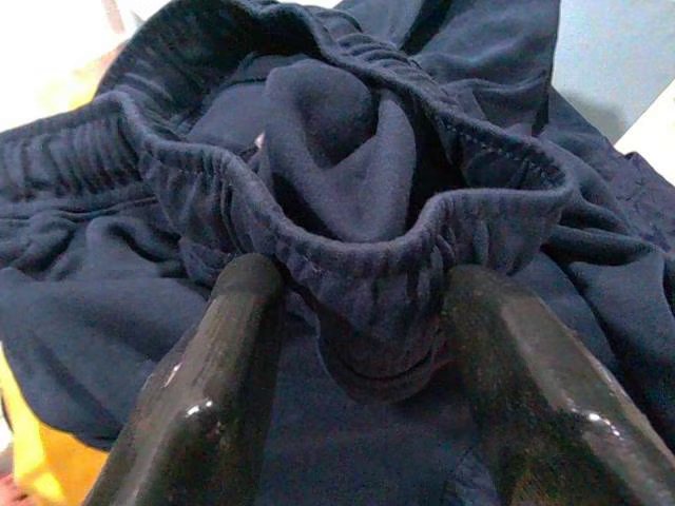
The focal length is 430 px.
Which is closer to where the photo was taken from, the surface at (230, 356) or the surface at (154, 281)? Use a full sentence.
Comparing the surface at (230, 356) and the surface at (154, 281), the smaller distance from the camera belongs to the surface at (230, 356).
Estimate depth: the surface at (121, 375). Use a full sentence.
The camera sees the surface at (121, 375) at a depth of 4.7 in.
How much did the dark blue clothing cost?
The photo can't tell us what the clothing cost.
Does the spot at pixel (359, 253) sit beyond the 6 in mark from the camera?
nope
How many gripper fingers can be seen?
Two
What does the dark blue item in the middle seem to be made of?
Soft knit fabric
